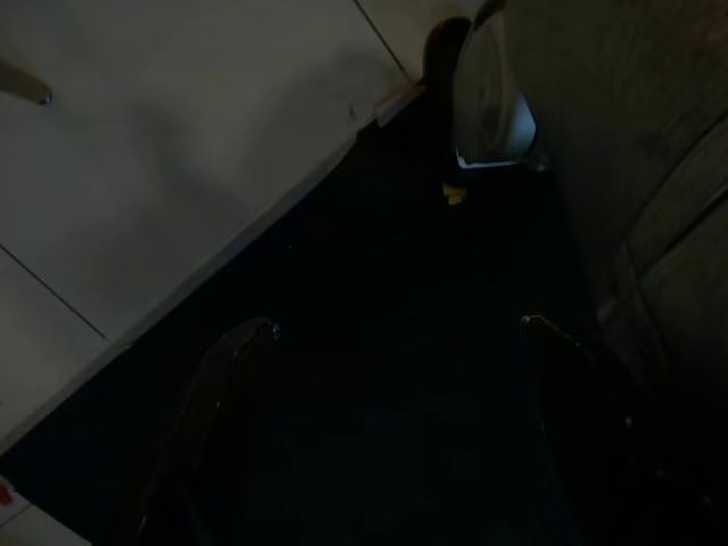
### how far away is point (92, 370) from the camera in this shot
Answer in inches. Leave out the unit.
20.2

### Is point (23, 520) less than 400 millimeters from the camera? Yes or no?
no

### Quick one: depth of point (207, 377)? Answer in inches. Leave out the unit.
3.2

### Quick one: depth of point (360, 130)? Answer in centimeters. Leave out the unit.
48.9

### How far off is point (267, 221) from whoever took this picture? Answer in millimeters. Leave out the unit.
506

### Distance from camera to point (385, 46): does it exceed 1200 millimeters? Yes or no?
no

